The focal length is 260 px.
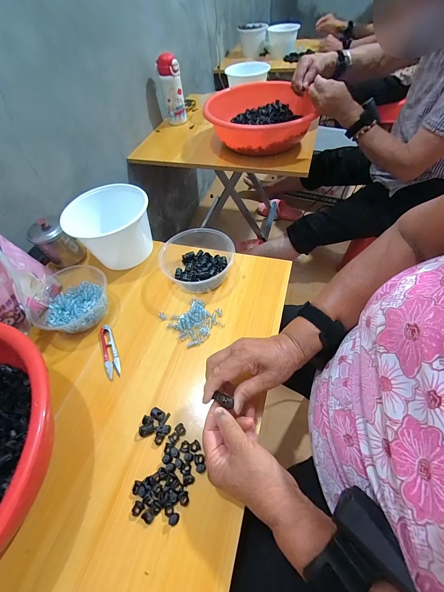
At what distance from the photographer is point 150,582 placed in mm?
279

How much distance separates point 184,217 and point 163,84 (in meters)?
0.54

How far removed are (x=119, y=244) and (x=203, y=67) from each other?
1.17 m

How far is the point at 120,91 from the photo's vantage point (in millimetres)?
775

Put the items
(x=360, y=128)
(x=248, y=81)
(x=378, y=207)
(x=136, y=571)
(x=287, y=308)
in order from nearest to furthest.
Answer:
1. (x=136, y=571)
2. (x=287, y=308)
3. (x=360, y=128)
4. (x=378, y=207)
5. (x=248, y=81)

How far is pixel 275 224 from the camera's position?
1.37 meters

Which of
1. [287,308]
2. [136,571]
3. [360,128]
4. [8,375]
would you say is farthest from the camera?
[360,128]

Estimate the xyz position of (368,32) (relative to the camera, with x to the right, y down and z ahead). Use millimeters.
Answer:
(707, -1275, 1242)

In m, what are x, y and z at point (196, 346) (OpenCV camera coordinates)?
(-0.042, 0.085, 0.436)

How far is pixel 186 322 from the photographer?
1.486ft

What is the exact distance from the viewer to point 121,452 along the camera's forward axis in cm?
35.5

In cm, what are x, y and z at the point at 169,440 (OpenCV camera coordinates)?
(-7.2, 19.9, 35.4)

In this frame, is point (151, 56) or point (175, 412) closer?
point (175, 412)

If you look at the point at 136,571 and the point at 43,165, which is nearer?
the point at 136,571

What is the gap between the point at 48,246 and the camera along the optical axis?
52.4 centimetres

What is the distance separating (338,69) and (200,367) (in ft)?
3.16

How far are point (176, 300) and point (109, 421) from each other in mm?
229

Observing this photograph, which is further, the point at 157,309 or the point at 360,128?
the point at 360,128

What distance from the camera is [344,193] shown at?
49.19 inches

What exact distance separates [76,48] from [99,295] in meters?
0.61

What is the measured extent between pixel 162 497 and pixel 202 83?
155.1cm

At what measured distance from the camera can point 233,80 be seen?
92.7 cm

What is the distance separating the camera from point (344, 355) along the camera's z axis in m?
0.31
